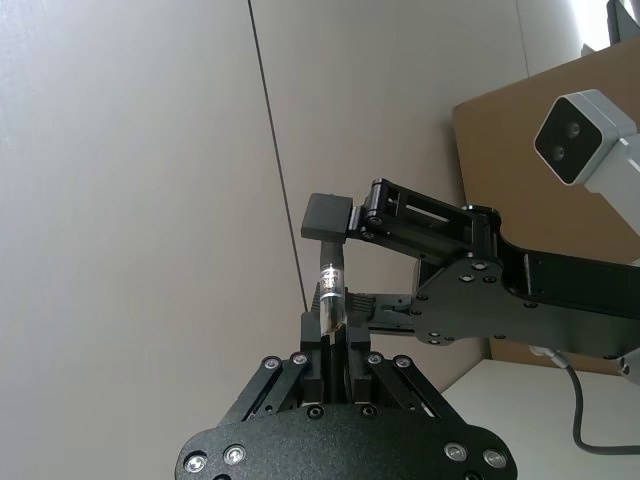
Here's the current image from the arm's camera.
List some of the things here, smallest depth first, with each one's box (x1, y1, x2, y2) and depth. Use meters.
white camera: [534, 90, 640, 235], 0.218 m
brown cardboard box: [454, 39, 640, 365], 0.713 m

